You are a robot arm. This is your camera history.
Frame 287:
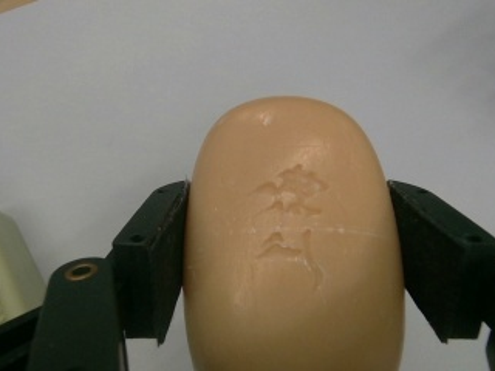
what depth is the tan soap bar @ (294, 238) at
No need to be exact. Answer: Its depth is about 75mm.
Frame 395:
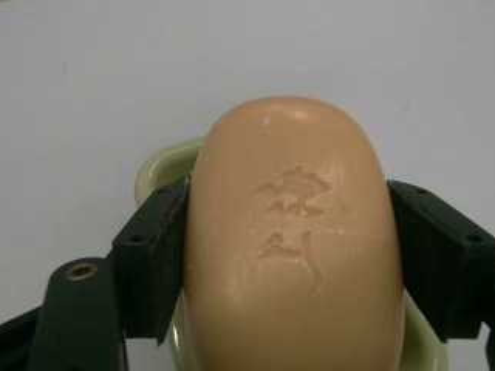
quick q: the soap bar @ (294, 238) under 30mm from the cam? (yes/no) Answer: no
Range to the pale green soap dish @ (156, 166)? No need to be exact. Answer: Depth: 139mm.
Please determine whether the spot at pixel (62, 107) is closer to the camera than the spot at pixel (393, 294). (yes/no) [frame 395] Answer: no
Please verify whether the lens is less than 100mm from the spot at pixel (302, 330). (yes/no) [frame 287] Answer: yes
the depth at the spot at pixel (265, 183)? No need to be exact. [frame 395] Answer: 80mm.
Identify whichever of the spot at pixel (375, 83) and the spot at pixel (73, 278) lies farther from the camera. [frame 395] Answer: Probably the spot at pixel (375, 83).
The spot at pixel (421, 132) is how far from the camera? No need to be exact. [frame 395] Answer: I'd estimate 187mm.
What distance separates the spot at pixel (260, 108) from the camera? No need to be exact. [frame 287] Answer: Around 91mm.
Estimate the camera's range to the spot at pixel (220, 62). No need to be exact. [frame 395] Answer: The spot at pixel (220, 62) sits about 215mm away.
